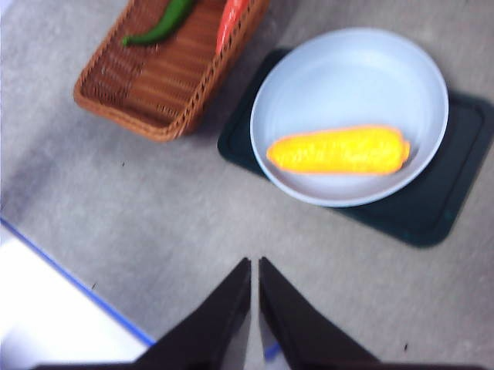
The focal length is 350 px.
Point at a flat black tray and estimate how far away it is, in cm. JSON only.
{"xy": [455, 193], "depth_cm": 32.6}
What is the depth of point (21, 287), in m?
0.455
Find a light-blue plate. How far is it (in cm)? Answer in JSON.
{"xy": [347, 69], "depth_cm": 40.4}
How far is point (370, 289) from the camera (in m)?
0.327
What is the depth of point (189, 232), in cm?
40.6
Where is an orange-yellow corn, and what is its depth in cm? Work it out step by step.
Pixel: (340, 150)
Opposite edges: (268, 150), (409, 150)
Apparent size = 409 - 268 = 141 px
Actual size ≈ 13.6 cm
Depth = focal length × actual size / apparent size = 350 × 13.6 / 141 = 33.8 cm
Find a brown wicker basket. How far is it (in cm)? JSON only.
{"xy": [153, 85], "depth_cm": 49.0}
